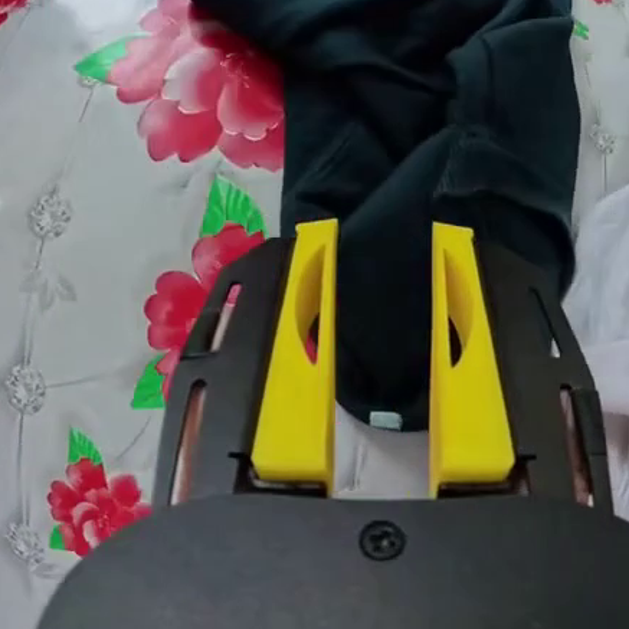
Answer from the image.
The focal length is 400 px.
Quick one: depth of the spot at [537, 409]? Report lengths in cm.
6.9 cm

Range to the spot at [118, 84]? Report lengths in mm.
247 mm

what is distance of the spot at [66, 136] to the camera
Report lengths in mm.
241 mm

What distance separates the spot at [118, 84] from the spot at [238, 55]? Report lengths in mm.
92 mm

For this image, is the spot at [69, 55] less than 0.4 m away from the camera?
yes

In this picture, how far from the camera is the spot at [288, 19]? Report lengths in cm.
22.8 cm

